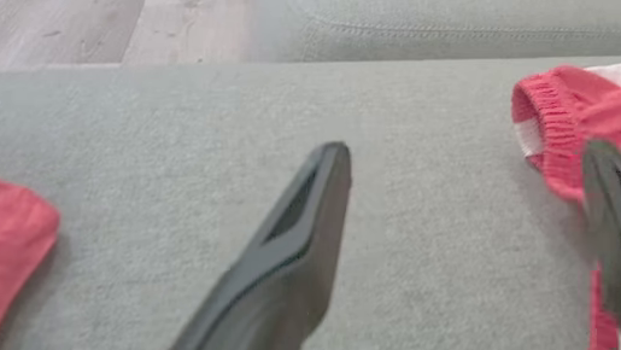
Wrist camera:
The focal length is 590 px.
### Do you think the spot at (533, 311) or the spot at (384, 191) is closer to the camera?
the spot at (533, 311)

### Do you think the spot at (227, 234) or the spot at (259, 106) is closer to the camera?
the spot at (227, 234)

### Tell me how far into the scene the spot at (486, 217) sits, measured from the camera. A rough figure will do. Spell it out.
twenty-five centimetres

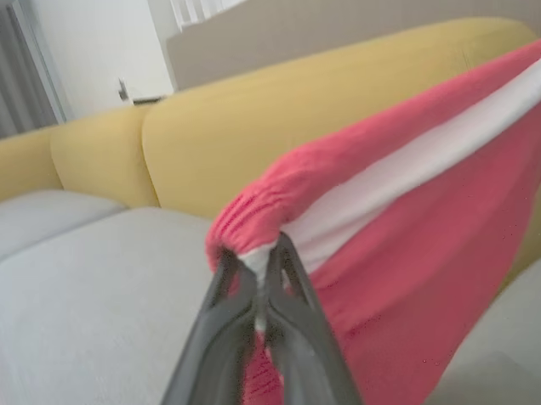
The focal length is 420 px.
### Do you think the spot at (180, 154) or the spot at (30, 227) is closer to the camera?
the spot at (180, 154)

### Do you think the spot at (239, 154) or the spot at (461, 47) is closer to the camera?
the spot at (461, 47)

### Tell me how far into the scene the spot at (113, 239) sits, measured from the camera. A rough figure will do. Spell it out.
one hundred five centimetres

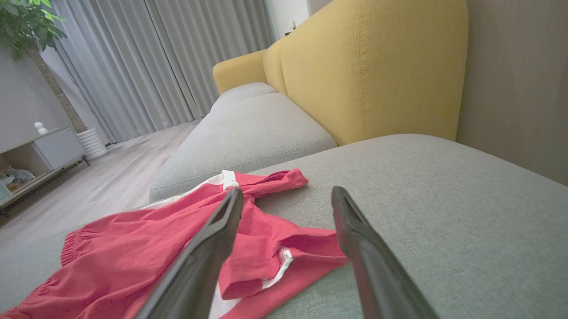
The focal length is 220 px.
### Do you think the yellow backrest near (377, 75) or the garment near (146, 248) is closer to the camera?
the garment

### Do you think the spot at (48, 268) or the spot at (460, 99) is closer to the camera?
the spot at (48, 268)

### Tell me how far into the scene the spot at (136, 22) sits, measured from the camera. A rough figure will do. Spell it out.
two hundred eighty centimetres

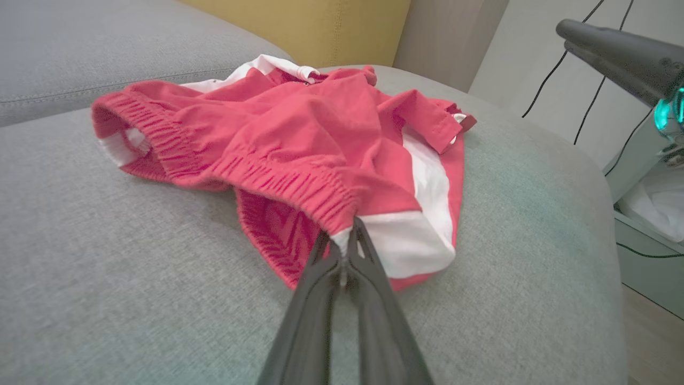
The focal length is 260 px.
### Do you think the garment near (300, 138) or the spot at (514, 209) is closer to the camera?
the garment near (300, 138)

### Do you think the spot at (416, 322) or the spot at (87, 178) is closer to the camera?
the spot at (416, 322)

### Tell me how far into the scene the spot at (96, 252) sits, measured from the camera. A rough figure will do. Spell it out.
twelve centimetres

